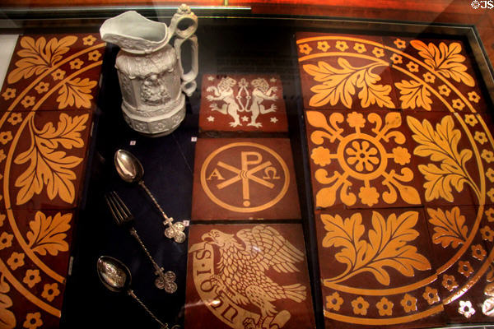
Find the distance between the silver fork at pixel (128, 222) and the camera. I need it in mm.
approx. 685 mm
For a two-finger grasp, how wide is the spoon bowl at pixel (114, 274) in mm?
approx. 40 mm
Depth reading at the ornate silver spoon at pixel (136, 176) in mm?
approx. 714 mm
How long is the ornate silver spoon at pixel (136, 176) please in mm?
approx. 179 mm
Can I get the width of the encaustic floor tile at pixel (361, 159) in mm?
approx. 158 mm
Camera-to-ceramic jug at pixel (154, 68) range in mm?
approx. 659 mm
Let me know the depth of the spoon bowl at pixel (114, 274). I need it in mm.
approx. 611 mm
